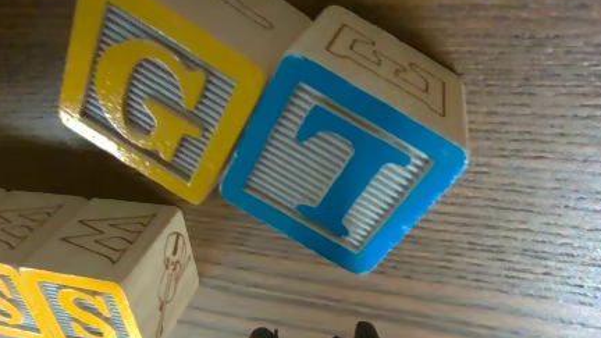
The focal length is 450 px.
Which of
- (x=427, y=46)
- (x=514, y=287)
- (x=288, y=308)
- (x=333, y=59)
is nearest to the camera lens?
(x=333, y=59)

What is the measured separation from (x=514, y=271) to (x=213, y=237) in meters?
0.077

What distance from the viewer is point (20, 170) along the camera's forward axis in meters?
0.132

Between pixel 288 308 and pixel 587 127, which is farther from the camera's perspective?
pixel 288 308

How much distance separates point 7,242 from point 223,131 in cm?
8.1

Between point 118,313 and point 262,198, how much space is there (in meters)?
0.056

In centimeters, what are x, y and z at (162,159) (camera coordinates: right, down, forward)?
(-2.4, -0.2, 7.7)

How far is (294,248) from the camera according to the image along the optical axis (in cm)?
12.0

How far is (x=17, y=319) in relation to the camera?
11.8 centimetres

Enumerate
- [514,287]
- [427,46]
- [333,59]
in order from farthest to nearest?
1. [514,287]
2. [427,46]
3. [333,59]

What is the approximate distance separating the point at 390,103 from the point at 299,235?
0.028m

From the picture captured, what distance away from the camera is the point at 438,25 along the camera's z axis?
0.084 m

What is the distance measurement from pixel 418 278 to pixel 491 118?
4.6 centimetres

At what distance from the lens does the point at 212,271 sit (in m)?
0.133

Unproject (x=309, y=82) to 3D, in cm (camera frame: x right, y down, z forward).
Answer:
(0.1, -1.2, 6.3)

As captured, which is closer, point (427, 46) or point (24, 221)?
point (427, 46)

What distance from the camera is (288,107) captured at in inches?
2.60

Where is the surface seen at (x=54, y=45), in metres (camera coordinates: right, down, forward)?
(-0.059, -0.030, 0.106)

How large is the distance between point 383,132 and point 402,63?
19mm

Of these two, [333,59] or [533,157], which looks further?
[533,157]

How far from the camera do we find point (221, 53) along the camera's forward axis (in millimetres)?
63

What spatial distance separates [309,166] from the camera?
0.070 meters

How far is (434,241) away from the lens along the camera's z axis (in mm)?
108
